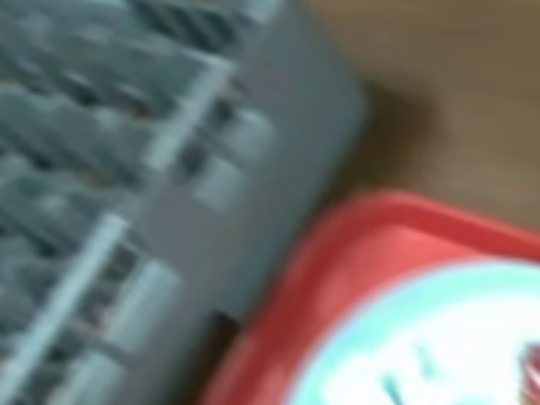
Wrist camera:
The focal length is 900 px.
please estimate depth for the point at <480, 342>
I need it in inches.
16.3
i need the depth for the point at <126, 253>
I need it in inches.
17.4
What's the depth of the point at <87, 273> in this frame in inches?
16.9
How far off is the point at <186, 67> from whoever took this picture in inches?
23.6
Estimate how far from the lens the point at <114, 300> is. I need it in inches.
17.5
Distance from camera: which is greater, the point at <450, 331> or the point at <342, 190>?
point at <342, 190>
